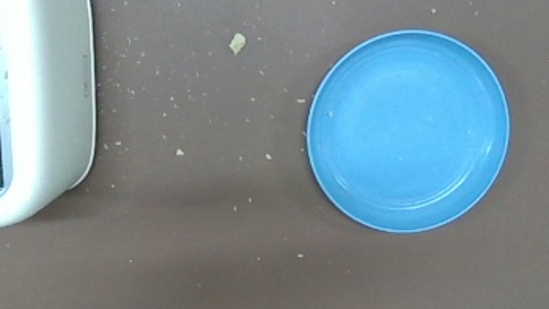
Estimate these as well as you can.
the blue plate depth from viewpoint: 61 centimetres
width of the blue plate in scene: 20 centimetres
